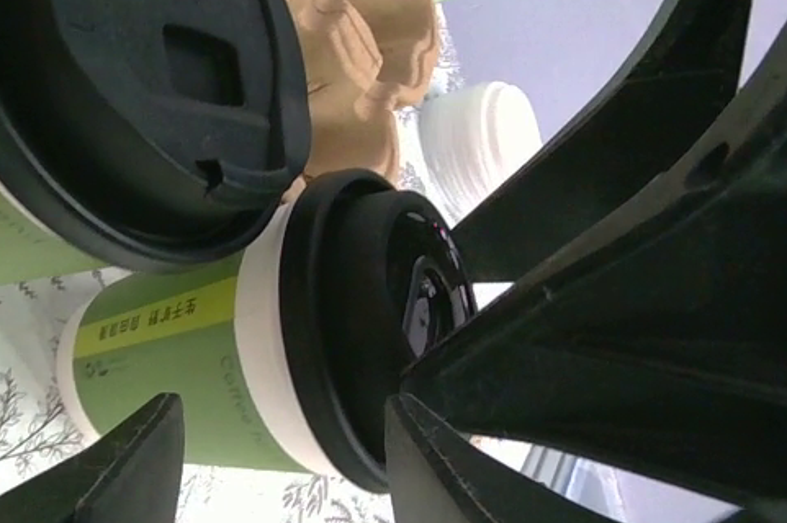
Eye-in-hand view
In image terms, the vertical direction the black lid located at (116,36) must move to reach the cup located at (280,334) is down.
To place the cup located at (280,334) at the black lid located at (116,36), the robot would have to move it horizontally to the left in the image.
